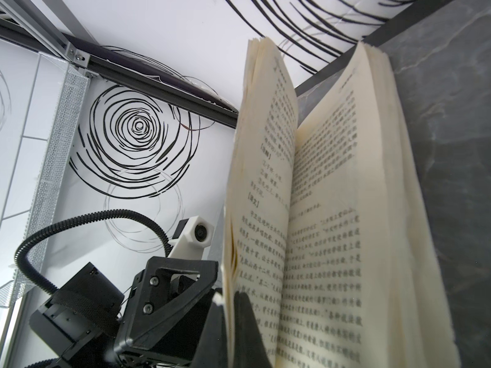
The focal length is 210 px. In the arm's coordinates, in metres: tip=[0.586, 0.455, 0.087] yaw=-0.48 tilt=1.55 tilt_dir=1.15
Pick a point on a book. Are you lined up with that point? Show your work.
Book: pixel (330, 258)
Going straight down, the gripper lands at: (331, 329)
Error right in the picture ≈ 0.019 m
Error up in the picture ≈ 0.026 m
Picture right, in the arm's axes = (cos(yaw), sin(yaw)) = (cos(-0.48), sin(-0.48)) = (0.887, -0.462)
Picture up, in the arm's axes = (-sin(yaw), cos(yaw)) = (0.462, 0.887)
Move = error right × picture right + error up × picture up = 0.019 × (0.887, -0.462) + 0.026 × (0.462, 0.887) = (0.029, 0.014) m
New position = tip + move = (0.586, 0.455) + (0.029, 0.014) = (0.615, 0.469) m
Distance to move = √(0.029² + 0.014²) = 0.032 m
Lined up (within 0.02 m)? 0.032 ≥ 0.02, so no
